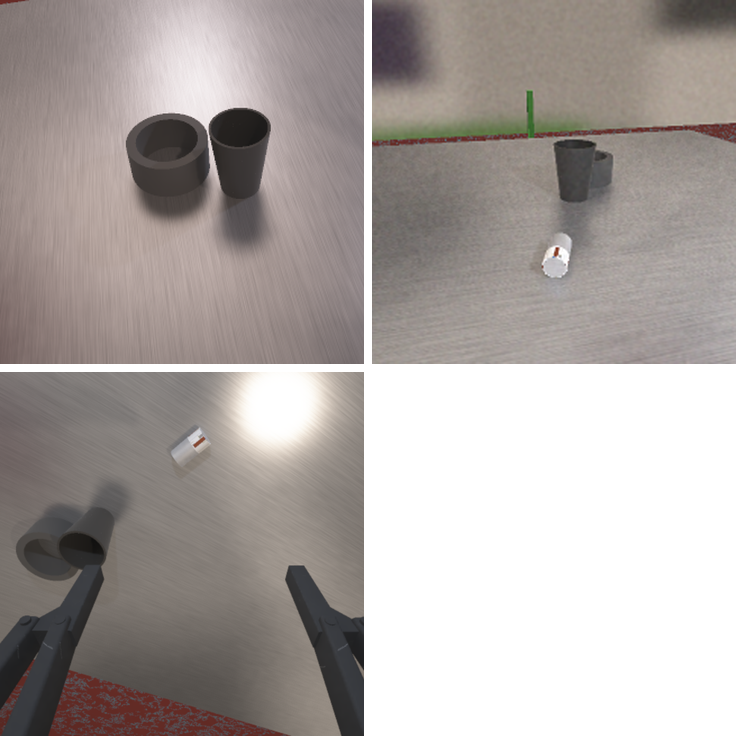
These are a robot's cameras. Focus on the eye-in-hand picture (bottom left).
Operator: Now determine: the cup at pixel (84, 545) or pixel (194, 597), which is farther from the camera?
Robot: pixel (194, 597)
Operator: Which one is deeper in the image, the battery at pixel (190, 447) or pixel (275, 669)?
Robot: pixel (275, 669)
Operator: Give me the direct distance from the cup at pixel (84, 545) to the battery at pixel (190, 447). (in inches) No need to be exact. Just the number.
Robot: 9
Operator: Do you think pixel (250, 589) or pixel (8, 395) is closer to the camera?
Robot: pixel (8, 395)
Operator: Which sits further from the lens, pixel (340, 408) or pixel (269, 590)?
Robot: pixel (269, 590)
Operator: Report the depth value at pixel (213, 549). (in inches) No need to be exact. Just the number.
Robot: 19
